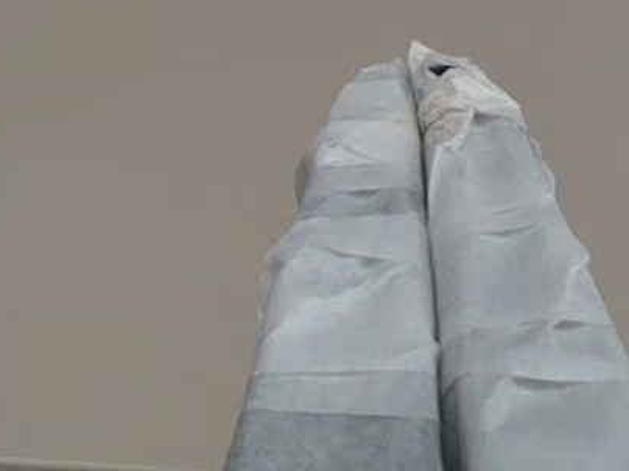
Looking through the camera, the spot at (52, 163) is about 28.4 cm away.
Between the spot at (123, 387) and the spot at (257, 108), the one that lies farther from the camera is the spot at (257, 108).
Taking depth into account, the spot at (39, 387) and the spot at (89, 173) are 6.4 cm apart.
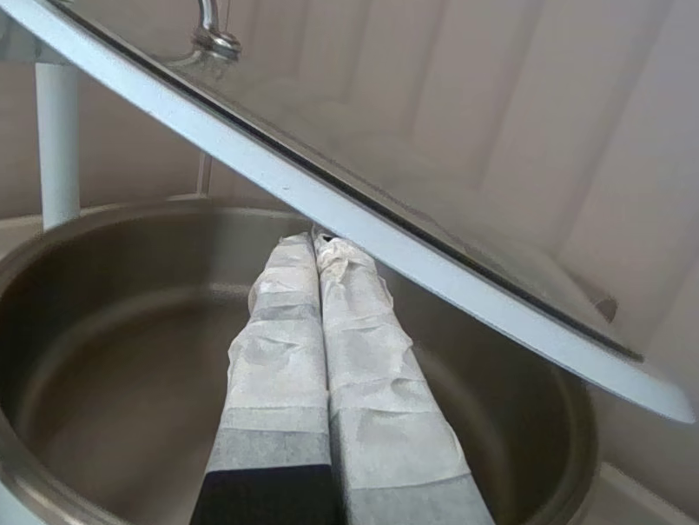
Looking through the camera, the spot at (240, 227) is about 43.9 cm away.
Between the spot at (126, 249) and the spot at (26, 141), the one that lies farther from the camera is the spot at (26, 141).
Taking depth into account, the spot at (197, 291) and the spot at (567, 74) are 31.3 cm apart.
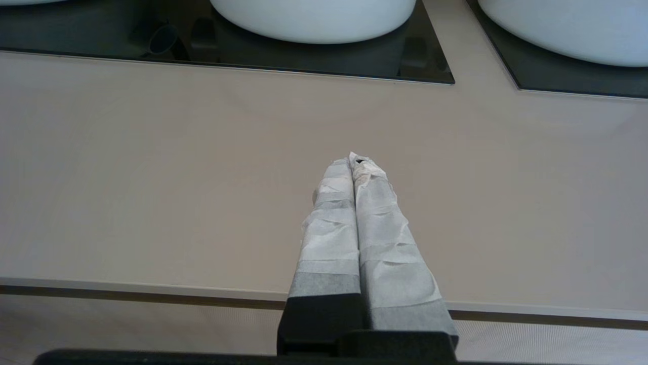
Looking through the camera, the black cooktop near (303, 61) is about 39.9 cm away.
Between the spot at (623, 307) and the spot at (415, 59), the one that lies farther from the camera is the spot at (415, 59).
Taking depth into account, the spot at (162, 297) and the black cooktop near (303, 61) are 29.9 cm apart.
